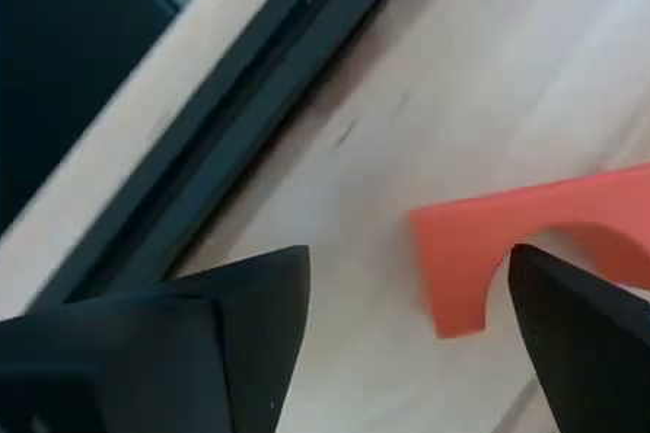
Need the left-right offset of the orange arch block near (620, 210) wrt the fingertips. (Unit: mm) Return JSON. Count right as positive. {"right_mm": 43}
